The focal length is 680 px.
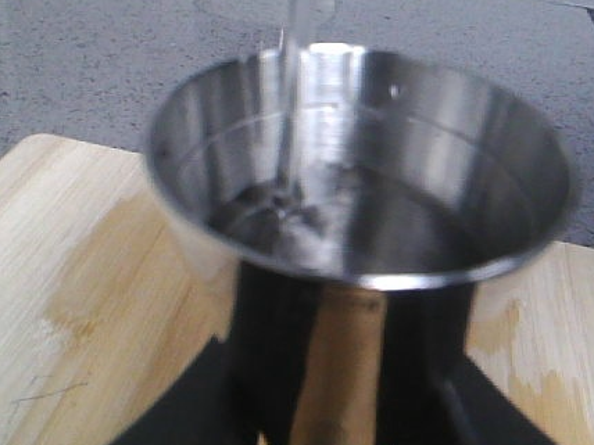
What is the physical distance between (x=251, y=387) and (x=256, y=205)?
0.03 meters

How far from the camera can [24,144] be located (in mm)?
300

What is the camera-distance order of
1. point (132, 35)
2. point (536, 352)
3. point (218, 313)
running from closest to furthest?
point (218, 313), point (536, 352), point (132, 35)

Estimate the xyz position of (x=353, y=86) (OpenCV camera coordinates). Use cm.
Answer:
(0.8, -1.9, 9.2)

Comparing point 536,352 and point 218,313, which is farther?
point 536,352

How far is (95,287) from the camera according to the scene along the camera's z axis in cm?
24.0

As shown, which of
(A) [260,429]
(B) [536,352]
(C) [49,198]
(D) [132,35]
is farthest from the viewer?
(D) [132,35]

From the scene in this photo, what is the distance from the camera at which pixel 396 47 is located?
0.49 m

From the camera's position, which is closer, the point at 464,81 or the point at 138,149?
the point at 464,81

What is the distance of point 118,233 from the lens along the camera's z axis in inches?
10.33

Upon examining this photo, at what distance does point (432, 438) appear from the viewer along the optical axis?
0.09 m

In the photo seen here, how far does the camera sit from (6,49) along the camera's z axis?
1.340 ft

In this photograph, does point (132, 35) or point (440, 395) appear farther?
point (132, 35)

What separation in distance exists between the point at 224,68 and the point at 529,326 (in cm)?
19.9

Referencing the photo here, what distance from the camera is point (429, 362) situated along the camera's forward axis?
0.244 feet

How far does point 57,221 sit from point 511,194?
0.698ft

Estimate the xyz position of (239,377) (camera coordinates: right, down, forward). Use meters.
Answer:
(-0.007, 0.019, 0.088)

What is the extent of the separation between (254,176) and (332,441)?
0.115 ft

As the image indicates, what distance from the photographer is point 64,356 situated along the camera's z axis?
21.5 cm

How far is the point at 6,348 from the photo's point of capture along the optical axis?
0.21 meters

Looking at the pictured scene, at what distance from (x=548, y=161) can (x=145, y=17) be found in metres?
0.44

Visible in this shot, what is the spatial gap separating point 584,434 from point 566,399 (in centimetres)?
1.3

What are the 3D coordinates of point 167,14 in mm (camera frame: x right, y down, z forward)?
(-92, -148, 481)
